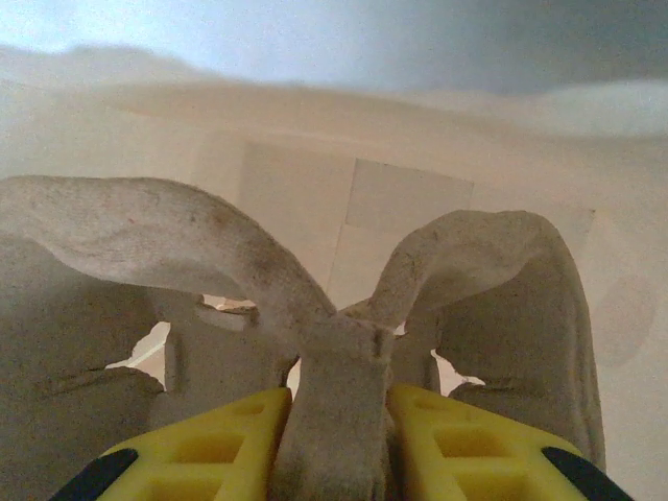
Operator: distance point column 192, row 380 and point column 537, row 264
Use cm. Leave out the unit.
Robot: 10.6
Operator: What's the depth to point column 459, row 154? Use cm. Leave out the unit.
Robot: 23.2
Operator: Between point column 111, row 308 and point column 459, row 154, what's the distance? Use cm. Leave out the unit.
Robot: 19.2
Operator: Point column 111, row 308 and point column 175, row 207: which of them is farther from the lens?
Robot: point column 111, row 308
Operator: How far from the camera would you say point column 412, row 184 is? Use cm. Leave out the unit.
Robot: 24.1
